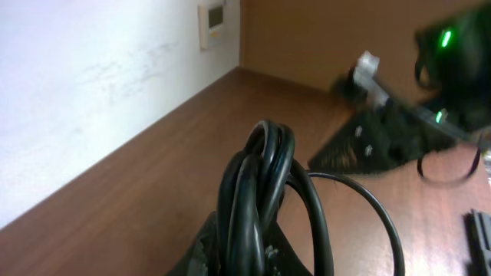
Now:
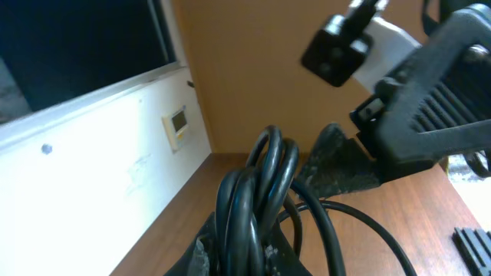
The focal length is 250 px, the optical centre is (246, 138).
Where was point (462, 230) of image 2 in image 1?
[479, 213]
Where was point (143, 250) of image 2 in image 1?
[152, 137]
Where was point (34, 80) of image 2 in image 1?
out of view
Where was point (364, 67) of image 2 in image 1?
moved
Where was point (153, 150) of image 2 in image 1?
[181, 40]
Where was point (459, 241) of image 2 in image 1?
[471, 222]
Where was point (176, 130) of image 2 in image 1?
[210, 26]
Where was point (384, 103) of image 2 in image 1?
moved
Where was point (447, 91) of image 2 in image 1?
moved
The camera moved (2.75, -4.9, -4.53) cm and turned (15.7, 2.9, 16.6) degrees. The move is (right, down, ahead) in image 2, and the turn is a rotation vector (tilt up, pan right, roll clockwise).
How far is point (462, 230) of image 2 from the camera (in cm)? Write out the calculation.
In image 1: (479, 213)
Lens distortion: small
With the camera's turn undone = (479, 213) rotated by (-15.7, -2.9, -16.6) degrees = (497, 214)
Disparity in x = 497 - 462 = 35 px
Pixels from centre = 497 - 246 = 251 px
Depth = (focal length × move right - pixels from centre × move ahead) / disparity = (250 × 2.75 - 251 × (-4.53)) / 35 = (687.5 - (-1137.03)) / 35 = 1824.53 / 35 = 52.1 cm
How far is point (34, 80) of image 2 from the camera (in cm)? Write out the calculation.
In image 1: out of view, so can't triangulate
Depth by eye ≈ 116.9 cm
